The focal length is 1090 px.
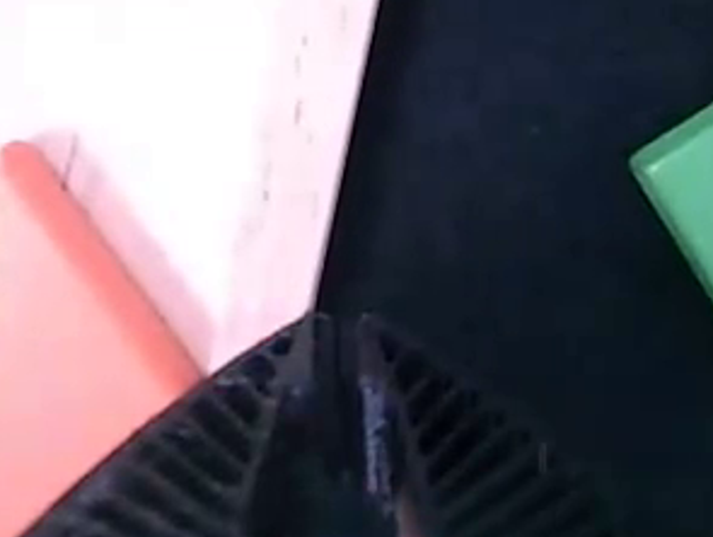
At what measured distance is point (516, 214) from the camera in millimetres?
129

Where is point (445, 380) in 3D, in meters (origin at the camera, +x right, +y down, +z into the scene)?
(0.009, 0.012, 0.116)

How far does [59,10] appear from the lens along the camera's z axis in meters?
0.12

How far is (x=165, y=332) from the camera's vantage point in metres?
0.13

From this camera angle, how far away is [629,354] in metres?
0.13

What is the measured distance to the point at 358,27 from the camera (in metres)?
0.12

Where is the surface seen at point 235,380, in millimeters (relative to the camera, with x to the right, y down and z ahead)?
(-12, 11, 114)

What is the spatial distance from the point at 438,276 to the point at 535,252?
12 mm

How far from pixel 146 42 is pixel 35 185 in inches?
0.79

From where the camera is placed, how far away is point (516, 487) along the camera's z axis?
101 mm

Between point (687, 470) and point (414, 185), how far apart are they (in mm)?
50

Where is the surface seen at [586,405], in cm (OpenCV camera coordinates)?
(2.8, 1.7, 13.5)

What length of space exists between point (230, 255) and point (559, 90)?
43mm

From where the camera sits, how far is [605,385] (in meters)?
0.13

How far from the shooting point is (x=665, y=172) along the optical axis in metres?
0.12

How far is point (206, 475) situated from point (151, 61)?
0.159 feet

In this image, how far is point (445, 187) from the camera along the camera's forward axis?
0.13 meters
